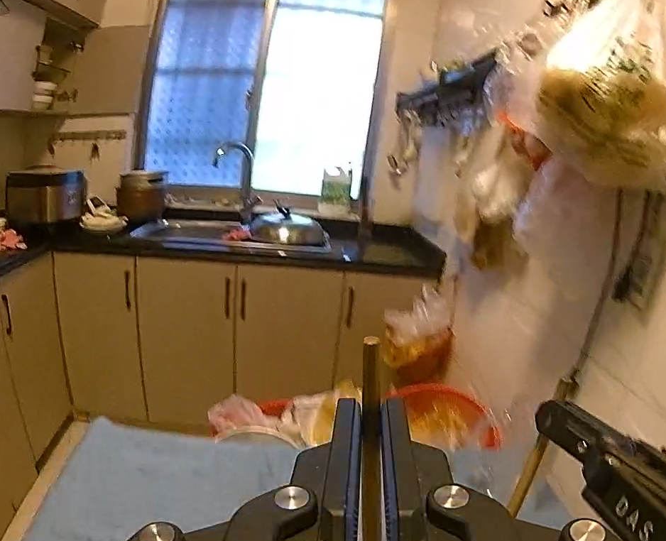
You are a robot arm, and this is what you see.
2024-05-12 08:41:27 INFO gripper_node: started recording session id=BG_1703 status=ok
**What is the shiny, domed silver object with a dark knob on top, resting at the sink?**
It looks like a pot or pan lid.

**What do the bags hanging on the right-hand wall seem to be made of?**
They seem to be made of thin plastic.

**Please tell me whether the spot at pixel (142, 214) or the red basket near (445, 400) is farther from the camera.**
The spot at pixel (142, 214)

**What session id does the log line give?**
The session id is BG_1703.

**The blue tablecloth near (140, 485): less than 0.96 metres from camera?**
Yes

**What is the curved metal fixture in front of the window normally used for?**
It is a faucet, normally used for running water into the sink.

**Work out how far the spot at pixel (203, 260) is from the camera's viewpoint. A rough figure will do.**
Roughly 1.4 metres

